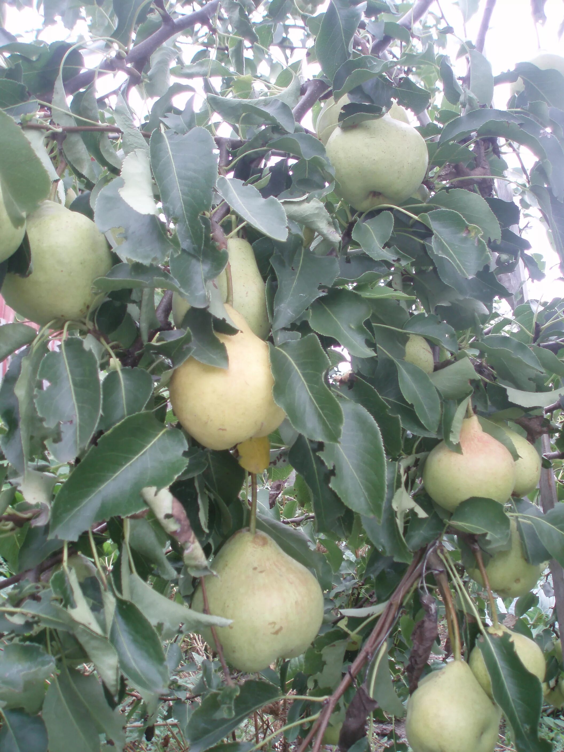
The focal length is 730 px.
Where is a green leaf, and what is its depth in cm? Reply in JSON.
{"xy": [118, 474], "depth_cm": 43.1}
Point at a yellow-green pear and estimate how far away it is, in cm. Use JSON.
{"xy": [261, 602], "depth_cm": 50.5}
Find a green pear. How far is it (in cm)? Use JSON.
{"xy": [228, 392], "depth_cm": 44.4}
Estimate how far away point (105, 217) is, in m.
0.436
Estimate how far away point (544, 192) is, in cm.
65.5
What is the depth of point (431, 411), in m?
0.566
